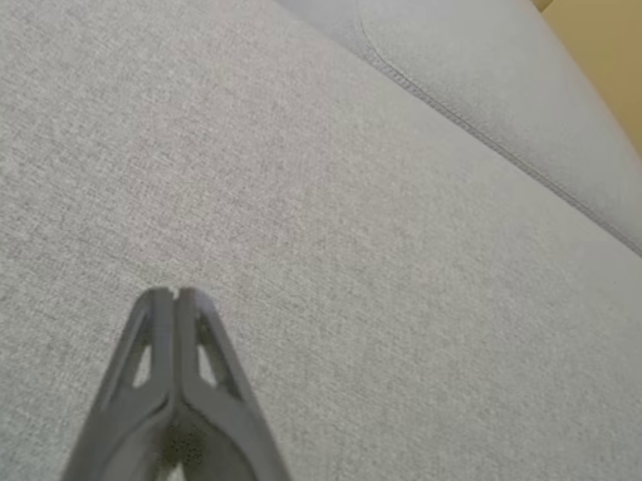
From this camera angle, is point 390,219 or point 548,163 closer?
point 390,219

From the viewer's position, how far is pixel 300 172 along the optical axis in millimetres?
266

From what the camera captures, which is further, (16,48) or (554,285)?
(554,285)

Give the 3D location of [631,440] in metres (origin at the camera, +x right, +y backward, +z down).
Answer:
(0.132, -0.300, 0.088)

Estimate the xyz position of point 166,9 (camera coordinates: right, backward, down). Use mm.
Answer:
(-74, -290, -113)

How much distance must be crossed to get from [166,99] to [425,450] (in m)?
0.16

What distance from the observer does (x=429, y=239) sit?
298 millimetres

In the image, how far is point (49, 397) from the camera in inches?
5.48

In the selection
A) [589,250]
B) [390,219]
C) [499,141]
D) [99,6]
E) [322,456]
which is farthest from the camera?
[499,141]

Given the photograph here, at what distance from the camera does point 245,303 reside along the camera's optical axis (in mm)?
198

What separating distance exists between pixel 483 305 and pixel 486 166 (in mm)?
162

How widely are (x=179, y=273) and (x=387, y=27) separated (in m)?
0.56

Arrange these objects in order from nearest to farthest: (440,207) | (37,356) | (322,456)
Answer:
1. (37,356)
2. (322,456)
3. (440,207)

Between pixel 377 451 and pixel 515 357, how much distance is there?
0.343ft

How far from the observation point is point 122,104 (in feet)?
0.72

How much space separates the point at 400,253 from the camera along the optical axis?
0.28 meters

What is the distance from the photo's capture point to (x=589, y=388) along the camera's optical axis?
1.000 feet

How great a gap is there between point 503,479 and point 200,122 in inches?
6.73

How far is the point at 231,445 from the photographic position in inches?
2.78

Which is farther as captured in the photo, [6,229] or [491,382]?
[491,382]

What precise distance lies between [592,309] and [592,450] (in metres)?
0.11

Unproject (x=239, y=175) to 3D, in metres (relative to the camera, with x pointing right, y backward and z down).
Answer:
(-0.032, -0.237, -0.025)

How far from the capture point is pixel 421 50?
677 mm
